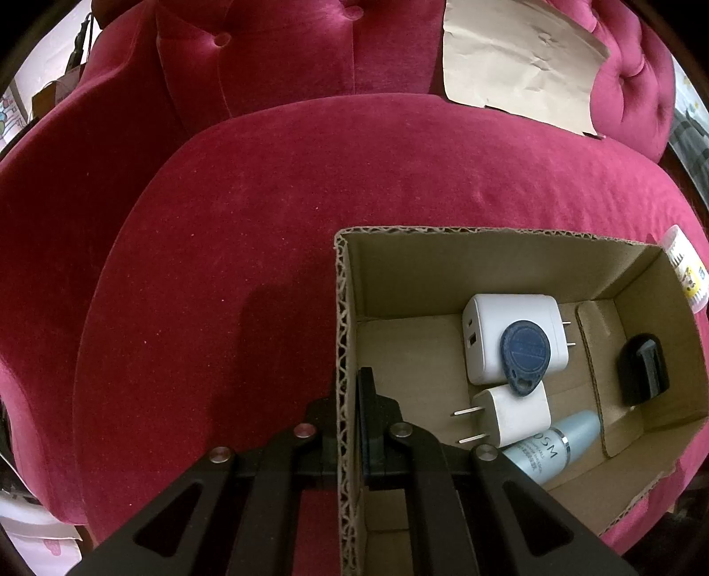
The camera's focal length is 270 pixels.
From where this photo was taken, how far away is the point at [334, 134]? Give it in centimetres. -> roughly 23.7 centimetres
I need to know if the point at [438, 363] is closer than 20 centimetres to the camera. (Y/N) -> Y
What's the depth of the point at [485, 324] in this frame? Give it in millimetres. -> roughly 112 millimetres
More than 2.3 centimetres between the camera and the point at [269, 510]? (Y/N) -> Y
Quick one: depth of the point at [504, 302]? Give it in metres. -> roughly 0.115 metres
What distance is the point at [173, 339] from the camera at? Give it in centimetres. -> roughly 15.1 centimetres
